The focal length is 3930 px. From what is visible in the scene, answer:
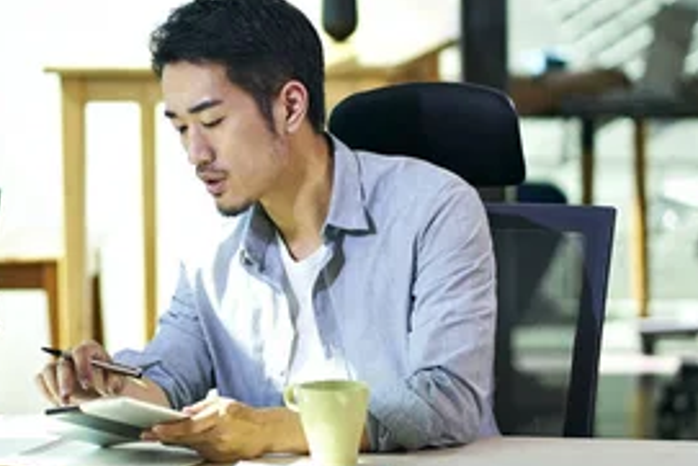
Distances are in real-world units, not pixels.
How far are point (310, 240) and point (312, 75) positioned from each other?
0.20m

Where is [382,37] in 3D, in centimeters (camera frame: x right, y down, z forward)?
(7, -39, 793)

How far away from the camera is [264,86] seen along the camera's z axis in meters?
4.68

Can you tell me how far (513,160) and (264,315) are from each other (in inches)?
14.1

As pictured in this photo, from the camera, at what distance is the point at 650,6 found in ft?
24.7

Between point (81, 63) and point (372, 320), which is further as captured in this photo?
point (81, 63)

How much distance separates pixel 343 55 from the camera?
7.69 metres

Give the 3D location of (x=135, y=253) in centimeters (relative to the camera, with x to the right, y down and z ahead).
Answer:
(-47, 5, 868)

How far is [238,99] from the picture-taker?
184 inches

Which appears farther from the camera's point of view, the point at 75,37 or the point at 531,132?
the point at 75,37

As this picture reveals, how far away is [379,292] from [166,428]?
600 mm

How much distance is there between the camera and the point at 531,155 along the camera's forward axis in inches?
299

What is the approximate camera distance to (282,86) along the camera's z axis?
15.4 feet

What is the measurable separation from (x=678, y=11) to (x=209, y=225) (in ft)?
9.12

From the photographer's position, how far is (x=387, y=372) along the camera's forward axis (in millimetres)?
4668

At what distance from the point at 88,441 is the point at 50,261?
386cm

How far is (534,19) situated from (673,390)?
79 centimetres

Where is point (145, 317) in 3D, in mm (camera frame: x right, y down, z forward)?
(-422, 176, 8139)

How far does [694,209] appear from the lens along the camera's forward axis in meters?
7.61

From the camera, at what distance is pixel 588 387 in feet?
15.5

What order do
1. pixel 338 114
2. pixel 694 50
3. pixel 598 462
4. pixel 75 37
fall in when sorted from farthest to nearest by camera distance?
pixel 75 37 > pixel 694 50 > pixel 338 114 > pixel 598 462

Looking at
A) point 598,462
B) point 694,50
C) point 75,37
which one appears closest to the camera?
point 598,462
